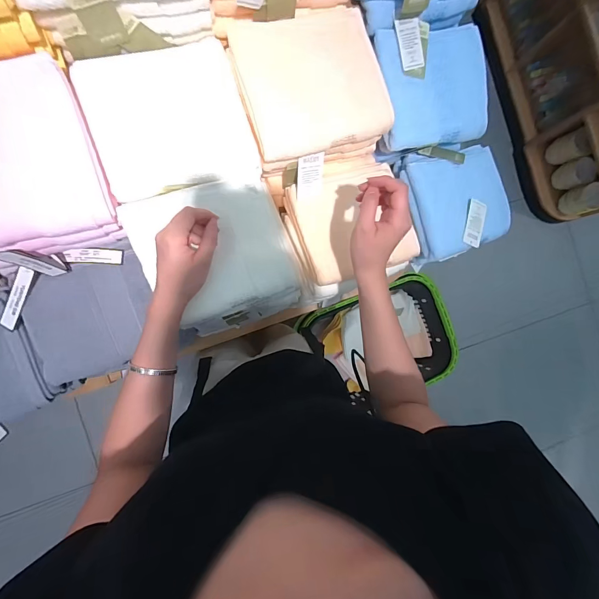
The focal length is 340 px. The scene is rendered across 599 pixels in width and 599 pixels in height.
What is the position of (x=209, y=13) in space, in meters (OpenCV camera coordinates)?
(-0.110, -0.348, 0.411)

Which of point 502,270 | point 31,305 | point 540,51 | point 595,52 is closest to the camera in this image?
point 31,305

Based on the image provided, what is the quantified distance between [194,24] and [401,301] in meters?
0.999

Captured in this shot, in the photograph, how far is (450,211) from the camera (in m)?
0.570

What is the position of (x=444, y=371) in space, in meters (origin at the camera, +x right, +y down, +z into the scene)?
(0.483, 0.241, 1.129)

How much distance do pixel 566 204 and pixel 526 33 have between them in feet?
2.602

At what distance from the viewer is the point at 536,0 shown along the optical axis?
1.441 metres

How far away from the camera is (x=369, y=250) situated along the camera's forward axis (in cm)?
40.7

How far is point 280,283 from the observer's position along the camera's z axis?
17.87 inches

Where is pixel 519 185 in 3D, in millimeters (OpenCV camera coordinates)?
(1098, -570, 1684)

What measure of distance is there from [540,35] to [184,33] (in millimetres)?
1774

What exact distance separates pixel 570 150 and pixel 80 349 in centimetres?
191.3

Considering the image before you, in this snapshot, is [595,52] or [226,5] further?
[595,52]

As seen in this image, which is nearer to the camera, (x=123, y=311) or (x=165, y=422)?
(x=165, y=422)

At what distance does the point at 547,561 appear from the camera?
0.191 metres

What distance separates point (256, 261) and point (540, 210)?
5.992 feet

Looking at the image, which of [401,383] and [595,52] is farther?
[595,52]

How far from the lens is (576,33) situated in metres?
1.331

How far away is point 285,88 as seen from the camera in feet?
1.390

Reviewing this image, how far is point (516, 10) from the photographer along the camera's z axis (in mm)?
1531

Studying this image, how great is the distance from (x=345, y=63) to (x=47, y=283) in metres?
0.498

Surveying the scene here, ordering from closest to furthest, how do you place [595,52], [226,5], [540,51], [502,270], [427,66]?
1. [226,5]
2. [427,66]
3. [595,52]
4. [540,51]
5. [502,270]

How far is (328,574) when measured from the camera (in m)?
0.188
